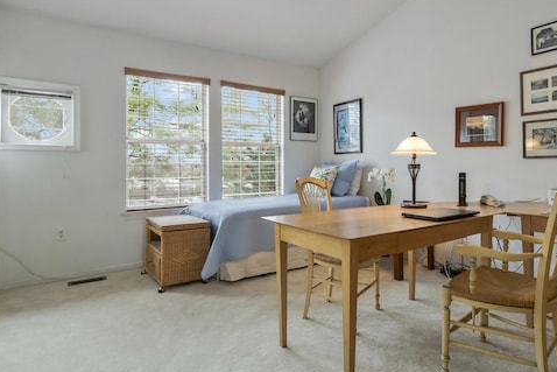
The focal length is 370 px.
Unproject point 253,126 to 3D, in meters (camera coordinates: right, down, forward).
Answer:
(-0.30, -0.74, 4.55)

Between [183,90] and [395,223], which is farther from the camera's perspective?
[183,90]

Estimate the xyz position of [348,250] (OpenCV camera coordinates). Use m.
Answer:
(0.31, 0.28, 1.61)

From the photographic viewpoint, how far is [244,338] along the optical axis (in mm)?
2285

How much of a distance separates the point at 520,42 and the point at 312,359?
2.90 m

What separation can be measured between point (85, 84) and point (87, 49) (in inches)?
13.1

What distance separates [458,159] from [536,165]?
0.68 m

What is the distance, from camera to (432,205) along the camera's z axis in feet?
8.60

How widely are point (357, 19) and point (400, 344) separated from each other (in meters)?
3.36

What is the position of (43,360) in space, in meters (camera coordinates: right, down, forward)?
(-1.25, 0.93, 2.15)

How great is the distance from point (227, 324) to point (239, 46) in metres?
3.04

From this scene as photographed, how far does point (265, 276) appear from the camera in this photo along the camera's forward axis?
345cm

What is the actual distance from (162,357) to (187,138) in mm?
2504

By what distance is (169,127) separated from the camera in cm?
402

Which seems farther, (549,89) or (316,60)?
(316,60)

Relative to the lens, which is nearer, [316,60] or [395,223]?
[395,223]

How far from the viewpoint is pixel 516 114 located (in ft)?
9.42

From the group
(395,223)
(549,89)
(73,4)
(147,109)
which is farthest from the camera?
(147,109)

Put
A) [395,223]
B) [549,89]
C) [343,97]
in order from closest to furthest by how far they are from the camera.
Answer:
[395,223] → [549,89] → [343,97]

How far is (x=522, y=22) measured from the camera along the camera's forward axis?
2.78 m

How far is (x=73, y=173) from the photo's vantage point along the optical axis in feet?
11.7

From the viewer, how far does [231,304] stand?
9.28 ft

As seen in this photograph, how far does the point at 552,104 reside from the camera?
2.62m
